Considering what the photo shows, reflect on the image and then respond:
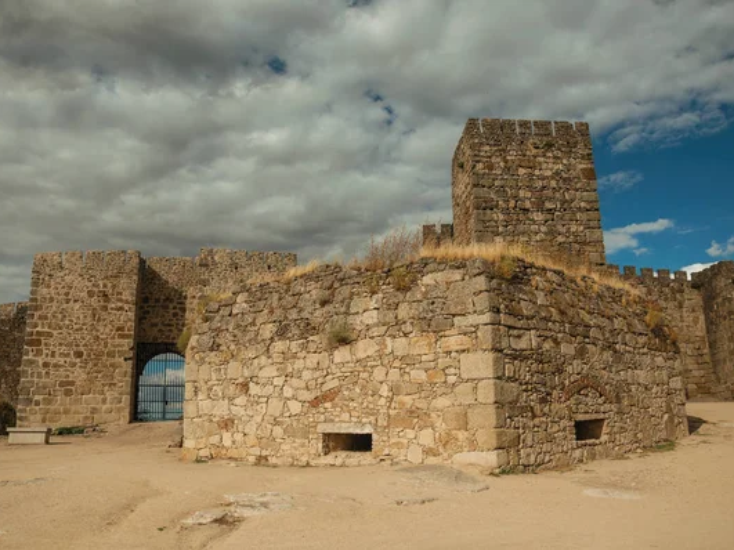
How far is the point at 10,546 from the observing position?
5.09 metres

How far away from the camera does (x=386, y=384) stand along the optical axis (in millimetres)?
8661

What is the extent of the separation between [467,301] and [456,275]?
44 cm

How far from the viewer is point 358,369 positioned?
9.01 meters

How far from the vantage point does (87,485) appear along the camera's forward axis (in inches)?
295

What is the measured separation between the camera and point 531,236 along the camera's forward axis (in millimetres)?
13134

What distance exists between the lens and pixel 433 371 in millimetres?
8256

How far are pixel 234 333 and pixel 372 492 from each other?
5.04 metres

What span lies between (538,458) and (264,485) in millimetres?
3671

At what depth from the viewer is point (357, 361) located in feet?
29.7

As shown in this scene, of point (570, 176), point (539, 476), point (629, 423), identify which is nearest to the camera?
point (539, 476)

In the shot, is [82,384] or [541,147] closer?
[541,147]

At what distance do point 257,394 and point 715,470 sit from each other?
7053 millimetres

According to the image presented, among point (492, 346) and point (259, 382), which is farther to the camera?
point (259, 382)

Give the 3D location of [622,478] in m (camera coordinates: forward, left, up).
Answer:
(7.62, -3.31, -2.64)

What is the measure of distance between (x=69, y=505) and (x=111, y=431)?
13.3 meters

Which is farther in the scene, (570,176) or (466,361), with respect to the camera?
(570,176)

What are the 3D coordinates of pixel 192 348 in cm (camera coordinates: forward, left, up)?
(1154, 338, -144)

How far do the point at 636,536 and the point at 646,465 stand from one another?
164 inches

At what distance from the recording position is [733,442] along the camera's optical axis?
428 inches

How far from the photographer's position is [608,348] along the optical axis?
9926mm

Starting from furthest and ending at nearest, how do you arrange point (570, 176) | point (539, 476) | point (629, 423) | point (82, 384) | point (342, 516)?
1. point (82, 384)
2. point (570, 176)
3. point (629, 423)
4. point (539, 476)
5. point (342, 516)

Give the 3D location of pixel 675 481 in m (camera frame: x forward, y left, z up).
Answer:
(7.44, -3.90, -2.61)
